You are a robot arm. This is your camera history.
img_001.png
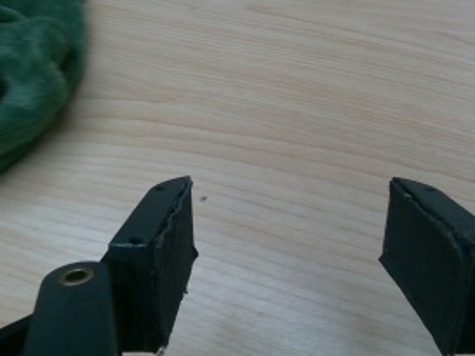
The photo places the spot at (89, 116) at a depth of 19.4 centimeters.
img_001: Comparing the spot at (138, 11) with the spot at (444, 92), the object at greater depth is the spot at (138, 11).
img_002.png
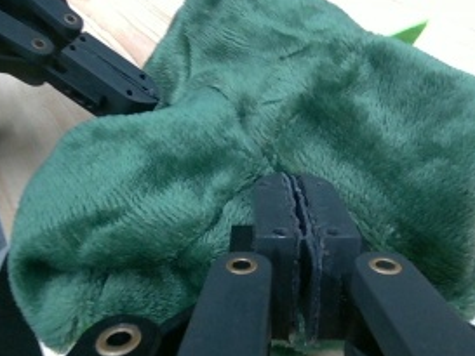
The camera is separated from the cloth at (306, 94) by 13.2 centimeters.
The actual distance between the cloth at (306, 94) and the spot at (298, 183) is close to 4.2 centimeters.
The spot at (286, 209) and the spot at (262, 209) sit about 0.6 centimeters from each other.
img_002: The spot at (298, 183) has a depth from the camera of 10.4 centimeters.
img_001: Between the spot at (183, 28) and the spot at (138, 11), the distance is 4.0 centimeters.
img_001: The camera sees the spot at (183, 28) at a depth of 22.9 centimeters.
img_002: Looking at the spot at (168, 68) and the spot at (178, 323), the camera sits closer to the spot at (178, 323).
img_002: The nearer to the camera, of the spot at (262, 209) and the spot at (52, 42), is the spot at (262, 209).
